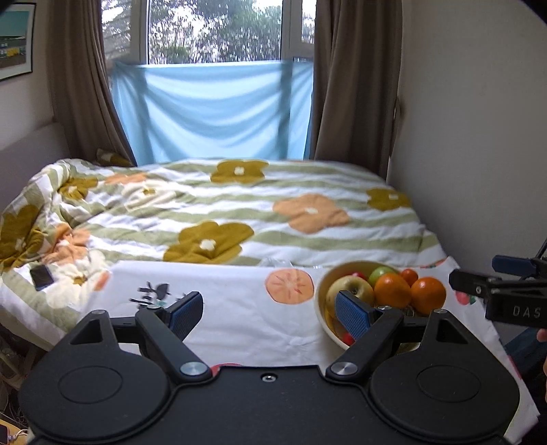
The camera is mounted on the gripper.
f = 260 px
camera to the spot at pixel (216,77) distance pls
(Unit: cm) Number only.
130.3
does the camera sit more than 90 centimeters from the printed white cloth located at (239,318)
nope
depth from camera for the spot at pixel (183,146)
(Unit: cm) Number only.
152.6
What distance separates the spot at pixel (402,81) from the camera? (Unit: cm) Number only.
112.1
